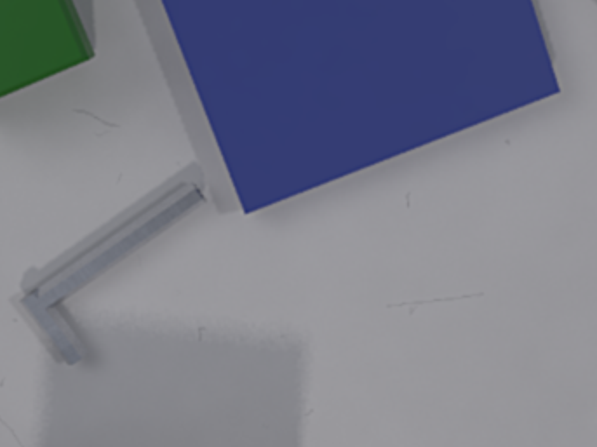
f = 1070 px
Operator: What distance separates the tile at (342, 4) from the camera?
Robot: around 9.8 inches
Operator: Estimate how far from the lens the hex key at (100, 263) is.
Robot: around 10.0 inches
Operator: How far is pixel (227, 141) from where the picture was taken?
Robot: around 9.9 inches
Operator: Could you work out the distance between the hex key at (100, 263) and the tile at (342, 4)?
Robot: around 3.2 inches
Operator: Need depth of pixel (63, 329) from the camera.
Robot: around 10.1 inches
Operator: depth from camera for pixel (188, 359)
Robot: around 10.5 inches
Operator: From the camera, how far is pixel (206, 58)?
Robot: around 9.7 inches
Operator: Does pixel (364, 25) fall at a range of less than 7 inches from the camera? (yes/no)
Robot: no
